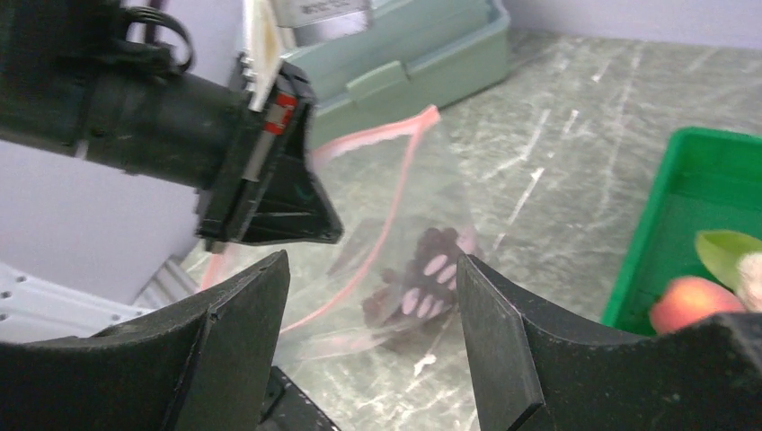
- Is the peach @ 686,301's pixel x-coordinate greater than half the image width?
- Yes
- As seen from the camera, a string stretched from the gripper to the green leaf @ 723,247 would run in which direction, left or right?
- Right
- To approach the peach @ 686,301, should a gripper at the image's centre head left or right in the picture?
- Right
